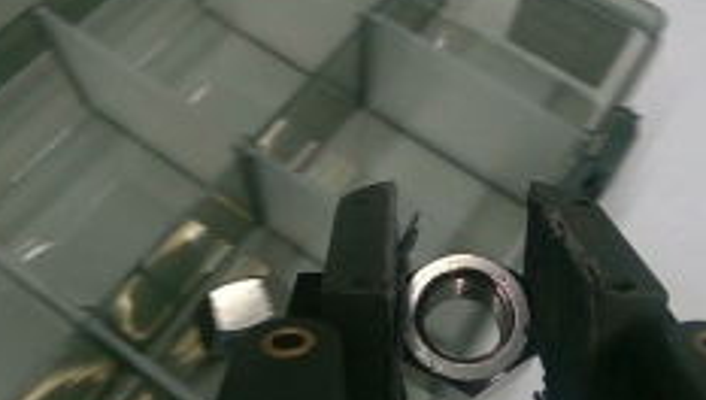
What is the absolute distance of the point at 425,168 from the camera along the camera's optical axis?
0.636 feet

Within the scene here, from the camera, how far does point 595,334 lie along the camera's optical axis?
0.064 m

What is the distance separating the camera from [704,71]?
8.55 inches

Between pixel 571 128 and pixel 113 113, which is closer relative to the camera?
pixel 571 128

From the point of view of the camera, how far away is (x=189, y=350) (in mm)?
169

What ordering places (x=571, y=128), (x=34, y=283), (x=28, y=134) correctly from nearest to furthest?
(x=571, y=128)
(x=34, y=283)
(x=28, y=134)

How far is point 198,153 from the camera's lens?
0.173m

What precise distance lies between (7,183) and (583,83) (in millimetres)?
171

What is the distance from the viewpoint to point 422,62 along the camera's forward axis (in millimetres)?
168

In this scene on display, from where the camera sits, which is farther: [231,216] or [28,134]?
[28,134]

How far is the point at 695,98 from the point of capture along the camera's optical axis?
0.695 feet

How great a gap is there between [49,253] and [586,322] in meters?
0.154

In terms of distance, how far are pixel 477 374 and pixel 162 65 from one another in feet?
0.509

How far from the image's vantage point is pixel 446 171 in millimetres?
194

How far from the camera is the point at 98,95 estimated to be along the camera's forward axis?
186mm

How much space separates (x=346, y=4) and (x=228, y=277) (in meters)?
0.078

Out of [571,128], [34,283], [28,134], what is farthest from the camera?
[28,134]

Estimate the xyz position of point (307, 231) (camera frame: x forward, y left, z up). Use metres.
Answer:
(0.168, 0.011, -0.008)

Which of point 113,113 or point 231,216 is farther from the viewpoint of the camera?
point 113,113

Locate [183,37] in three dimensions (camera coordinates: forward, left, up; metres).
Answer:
(0.211, 0.053, 0.051)

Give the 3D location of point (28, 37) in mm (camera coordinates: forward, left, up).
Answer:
(169, 80, 40)

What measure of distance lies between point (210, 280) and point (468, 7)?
11.8 cm
